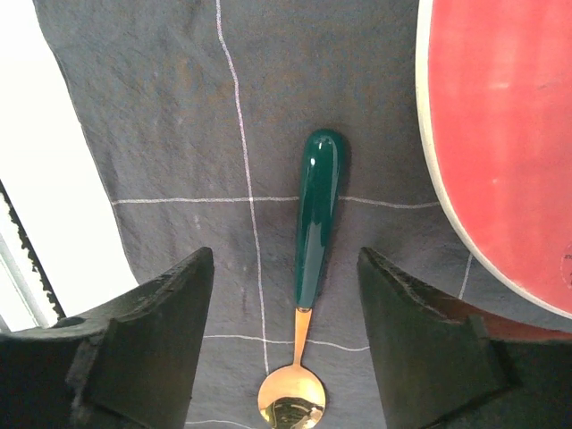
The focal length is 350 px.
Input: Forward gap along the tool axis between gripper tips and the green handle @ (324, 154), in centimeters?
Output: 1.8 cm
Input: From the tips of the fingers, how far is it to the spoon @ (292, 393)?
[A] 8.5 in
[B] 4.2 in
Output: B
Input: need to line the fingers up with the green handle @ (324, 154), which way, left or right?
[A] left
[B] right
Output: B
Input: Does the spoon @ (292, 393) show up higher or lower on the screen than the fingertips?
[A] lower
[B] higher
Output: A
